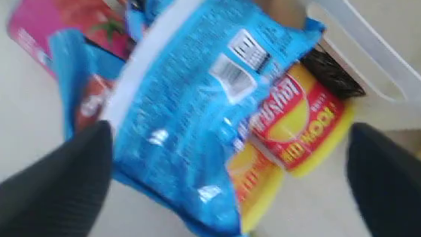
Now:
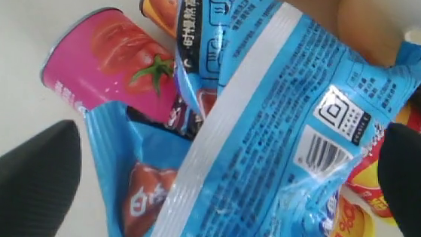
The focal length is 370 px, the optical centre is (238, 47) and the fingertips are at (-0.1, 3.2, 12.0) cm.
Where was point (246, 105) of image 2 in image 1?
[177, 29]
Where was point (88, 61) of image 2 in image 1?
[51, 12]
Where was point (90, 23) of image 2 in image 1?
out of view
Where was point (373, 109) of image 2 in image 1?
[273, 51]
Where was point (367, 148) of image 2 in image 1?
[266, 77]
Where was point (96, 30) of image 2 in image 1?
out of view
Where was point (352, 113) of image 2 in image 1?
[256, 51]
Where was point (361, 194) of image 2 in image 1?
[274, 149]
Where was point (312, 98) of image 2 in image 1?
[227, 34]
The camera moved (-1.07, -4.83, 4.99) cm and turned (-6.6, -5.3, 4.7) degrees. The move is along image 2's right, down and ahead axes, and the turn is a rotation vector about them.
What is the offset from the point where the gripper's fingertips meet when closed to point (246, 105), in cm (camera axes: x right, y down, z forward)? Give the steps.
Same point in image 1: (177, 29)
Lens distortion: small
Corrected for the turn = (177, 29) rotated by (6.6, 5.3, -4.7) degrees = (208, -10)
Disparity in y = -10 − 105 = -115 px
Pixels from centre = -10 − 47 = -57 px
Depth = (focal length × move down − pixels from centre × move ahead) ÷ disparity = (370 × (-4.83) − (-57) × 4.99) ÷ (-115) = (-1787.1 − (-284.43)) ÷ (-115) = -1502.67 ÷ (-115) = 13.1 cm
Right of the camera = (x − centre x) × depth ÷ focal length = (246 − 238) × 13.1 ÷ 370 = 0.3 cm
Down from the camera = (y − centre y) × depth ÷ focal length = (105 − 47) × 13.1 ÷ 370 = 2.1 cm
Offset = (right, down, depth) − fingertips = (0.3, 2.1, 13.1) − (-0.1, 3.2, 12.0) = (0.4, -1.1, 1.1) cm
If I closed now, would that point be between the fingertips? maybe
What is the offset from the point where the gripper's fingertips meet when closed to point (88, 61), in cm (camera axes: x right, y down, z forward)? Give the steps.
Same point in image 1: (51, 12)
Lens distortion: small
Corrected for the turn = (51, 12) rotated by (6.6, 5.3, -4.7) degrees = (86, -15)
Disparity in y = -15 − 61 = -76 px
Pixels from centre = -15 − 47 = -62 px
Depth = (focal length × move down − pixels from centre × move ahead) ÷ disparity = (370 × (-4.83) − (-62) × 4.99) ÷ (-76) = (-1787.1 − (-309.38)) ÷ (-76) = -1477.72 ÷ (-76) = 19.4 cm
Right of the camera = (x − centre x) × depth ÷ focal length = (88 − 238) × 19.4 ÷ 370 = -7.9 cm
Down from the camera = (y − centre y) × depth ÷ focal length = (61 − 47) × 19.4 ÷ 370 = 0.7 cm
Offset = (right, down, depth) − fingertips = (-7.9, 0.7, 19.4) − (-0.1, 3.2, 12.0) = (-7.8, -2.5, 7.4) cm
If I closed now, would that point be between the fingertips? no
